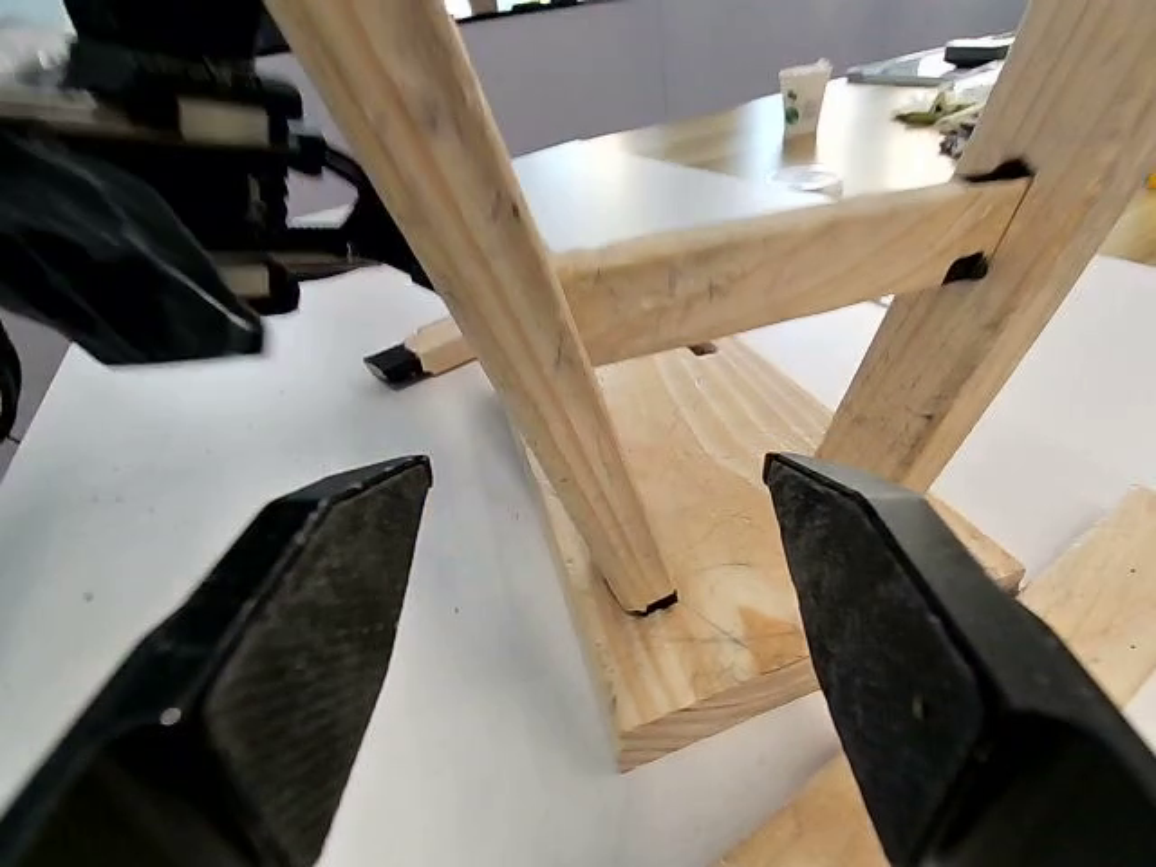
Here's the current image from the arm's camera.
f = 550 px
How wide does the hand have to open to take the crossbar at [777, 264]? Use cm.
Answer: roughly 2.1cm
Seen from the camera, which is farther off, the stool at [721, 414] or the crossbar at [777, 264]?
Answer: That's the stool.
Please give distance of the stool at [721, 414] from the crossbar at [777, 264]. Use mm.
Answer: It comes to 148mm.
